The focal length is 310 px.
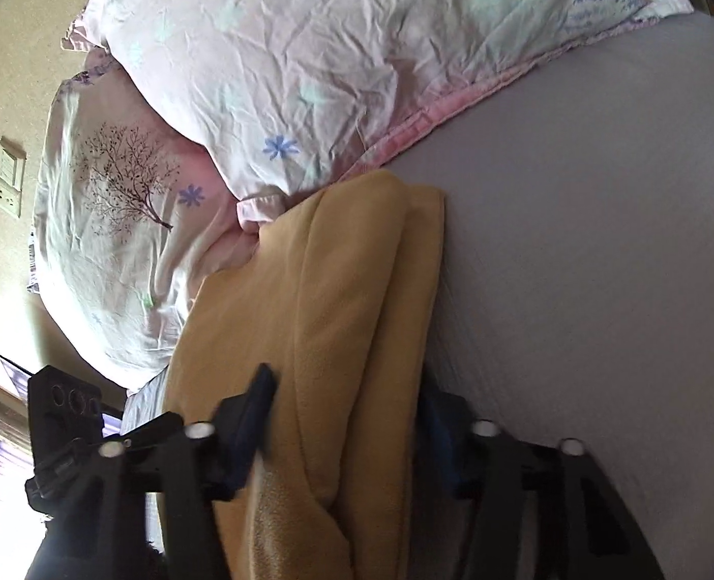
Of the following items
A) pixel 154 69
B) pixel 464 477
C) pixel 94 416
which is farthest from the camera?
pixel 94 416

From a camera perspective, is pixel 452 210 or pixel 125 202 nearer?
pixel 452 210

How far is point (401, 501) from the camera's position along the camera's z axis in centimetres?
8.6

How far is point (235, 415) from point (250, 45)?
195 mm

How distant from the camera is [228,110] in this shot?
177 millimetres

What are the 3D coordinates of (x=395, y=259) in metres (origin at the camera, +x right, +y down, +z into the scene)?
(0.017, -0.014, 0.138)

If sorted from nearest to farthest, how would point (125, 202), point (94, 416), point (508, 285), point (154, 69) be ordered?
point (508, 285), point (154, 69), point (94, 416), point (125, 202)

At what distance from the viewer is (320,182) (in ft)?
0.796

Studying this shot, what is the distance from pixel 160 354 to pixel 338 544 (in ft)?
1.298

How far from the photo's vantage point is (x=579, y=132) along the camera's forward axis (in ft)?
0.387

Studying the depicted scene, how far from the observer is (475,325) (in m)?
0.123

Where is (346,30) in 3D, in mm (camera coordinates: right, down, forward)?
(-4, -149, 134)

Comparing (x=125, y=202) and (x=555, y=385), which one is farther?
(x=125, y=202)

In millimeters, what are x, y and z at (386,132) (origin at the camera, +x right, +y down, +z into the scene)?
(23, -118, 215)

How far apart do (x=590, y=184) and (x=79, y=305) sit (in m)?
0.520

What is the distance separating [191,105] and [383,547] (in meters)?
0.268

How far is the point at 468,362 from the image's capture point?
117 millimetres

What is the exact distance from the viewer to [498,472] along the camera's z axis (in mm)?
61

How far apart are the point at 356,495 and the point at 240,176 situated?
9.26 inches

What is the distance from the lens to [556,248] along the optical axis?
110mm

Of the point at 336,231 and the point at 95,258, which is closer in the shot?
the point at 336,231

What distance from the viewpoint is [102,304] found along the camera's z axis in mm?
298

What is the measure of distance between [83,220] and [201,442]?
1.070ft
